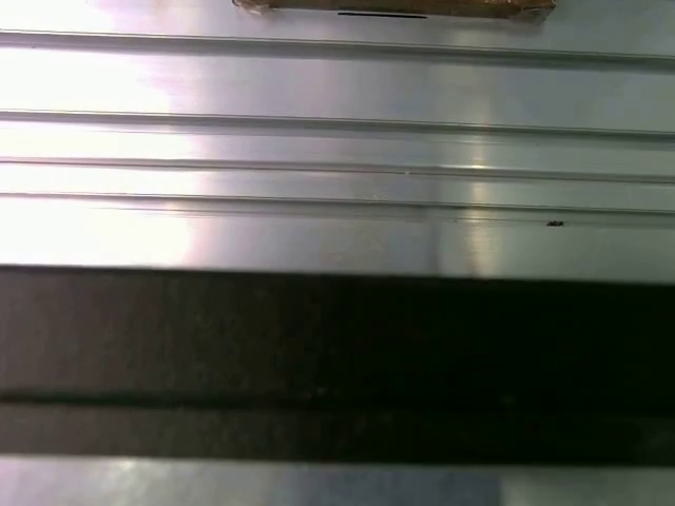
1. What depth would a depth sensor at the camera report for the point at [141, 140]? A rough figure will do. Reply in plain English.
It's roughly 0.21 m from the lens.
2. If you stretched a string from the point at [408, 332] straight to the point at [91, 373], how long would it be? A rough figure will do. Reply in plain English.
It's about 0.11 m.
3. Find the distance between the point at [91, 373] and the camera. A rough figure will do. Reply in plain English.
It's about 0.14 m away.
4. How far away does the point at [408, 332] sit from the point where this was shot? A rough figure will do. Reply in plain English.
The camera is 0.14 m from the point at [408, 332].
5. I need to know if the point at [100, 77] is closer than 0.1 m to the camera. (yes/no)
no
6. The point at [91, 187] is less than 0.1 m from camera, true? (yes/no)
no
